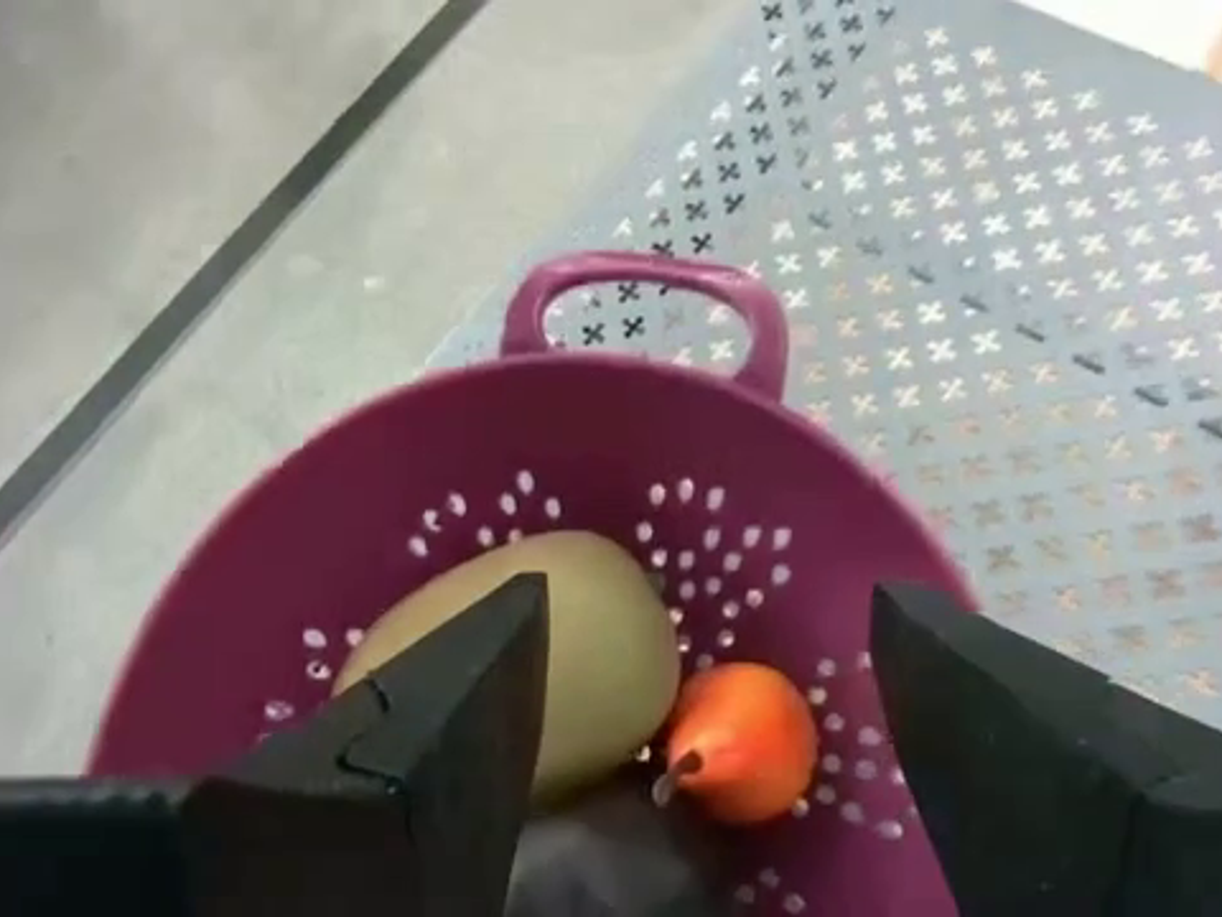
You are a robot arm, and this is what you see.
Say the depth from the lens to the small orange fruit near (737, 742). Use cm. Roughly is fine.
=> Seen from the camera, the small orange fruit near (737, 742) lies at a depth of 17 centimetres.
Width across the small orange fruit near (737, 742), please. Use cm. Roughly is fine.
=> The true width of the small orange fruit near (737, 742) is 3 centimetres.
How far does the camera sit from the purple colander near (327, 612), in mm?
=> The range from the camera to the purple colander near (327, 612) is 164 millimetres.
